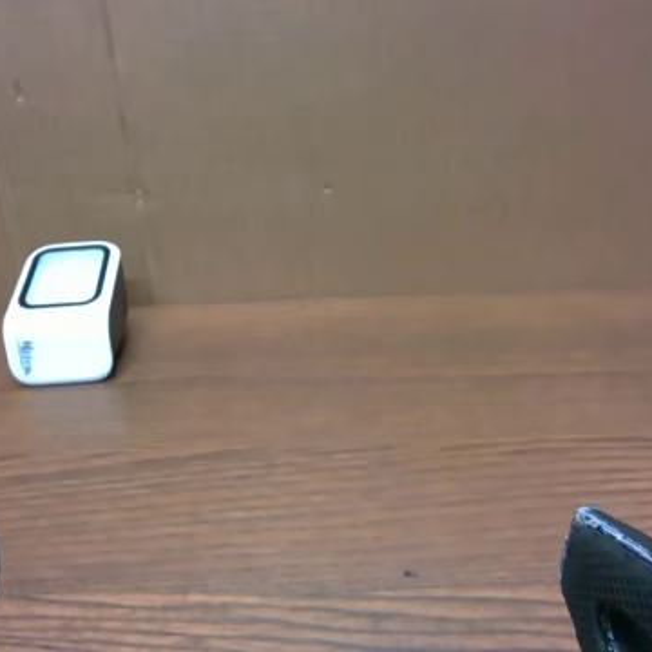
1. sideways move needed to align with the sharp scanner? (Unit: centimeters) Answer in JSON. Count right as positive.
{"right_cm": -18}
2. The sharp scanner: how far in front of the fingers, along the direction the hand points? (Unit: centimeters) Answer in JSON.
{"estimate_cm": 38}
